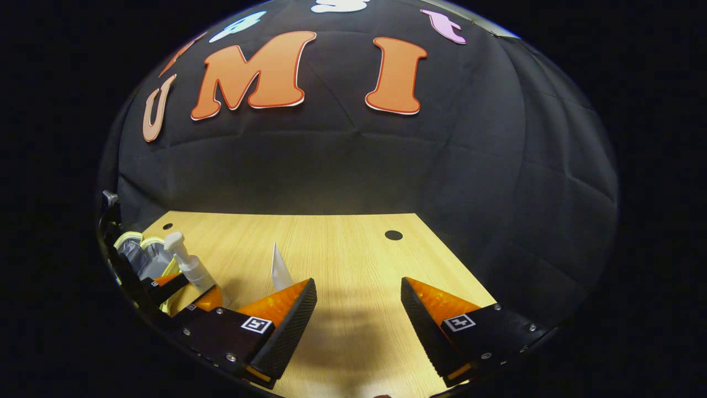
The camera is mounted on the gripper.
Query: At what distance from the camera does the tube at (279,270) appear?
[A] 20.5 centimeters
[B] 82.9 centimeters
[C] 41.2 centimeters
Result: [A]
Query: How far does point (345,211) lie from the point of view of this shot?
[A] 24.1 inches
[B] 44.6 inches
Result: [A]
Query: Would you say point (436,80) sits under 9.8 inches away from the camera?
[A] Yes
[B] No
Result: [B]
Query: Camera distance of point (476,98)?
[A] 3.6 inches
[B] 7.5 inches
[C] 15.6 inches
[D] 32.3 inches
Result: [C]
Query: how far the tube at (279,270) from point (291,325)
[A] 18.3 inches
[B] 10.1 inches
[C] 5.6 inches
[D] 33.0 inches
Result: [C]
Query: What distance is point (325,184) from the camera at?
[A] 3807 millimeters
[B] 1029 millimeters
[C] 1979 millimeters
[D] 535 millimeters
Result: [D]
